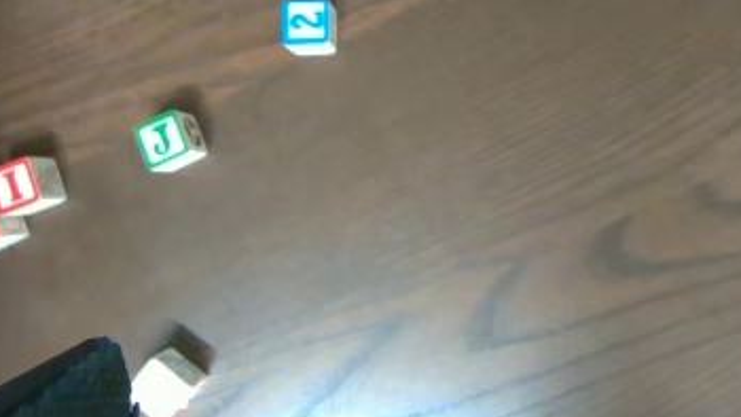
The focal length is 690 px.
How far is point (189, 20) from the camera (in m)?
0.465
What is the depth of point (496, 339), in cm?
44.5
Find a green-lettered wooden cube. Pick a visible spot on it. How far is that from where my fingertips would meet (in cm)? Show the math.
Where the fingertips would meet: pixel (451, 389), depth ≈ 9.5 cm
Green-lettered wooden cube: pixel (170, 138), depth ≈ 42.8 cm
Ahead = object depth − fingertip depth = 42.8 − 9.5 = 33.3 cm
Right of the fingertips ≈ -17.6 cm
Down from the fingertips ≈ -3.4 cm
Total distance = √(ahead² + right² + down²) = √(33.3² + (-17.6)² + (-3.4)²) = 37.8 cm
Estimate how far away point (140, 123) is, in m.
0.461
